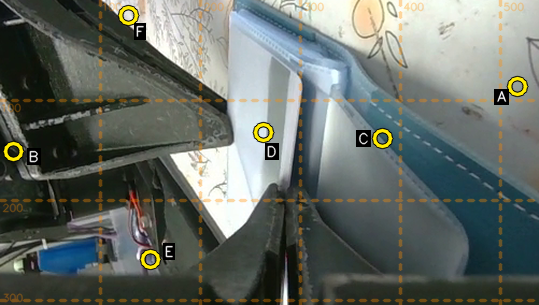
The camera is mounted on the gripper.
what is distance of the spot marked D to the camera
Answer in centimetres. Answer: 15.8 centimetres from the camera.
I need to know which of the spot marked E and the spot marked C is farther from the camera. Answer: The spot marked E sits farther back.
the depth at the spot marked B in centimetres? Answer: About 18.9 centimetres.
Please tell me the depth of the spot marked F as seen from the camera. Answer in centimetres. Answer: 37.8 centimetres or so.
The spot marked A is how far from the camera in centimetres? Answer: I'd estimate 8.3 centimetres.
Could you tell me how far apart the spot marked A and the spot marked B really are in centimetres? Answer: Approximately 18.2 centimetres.
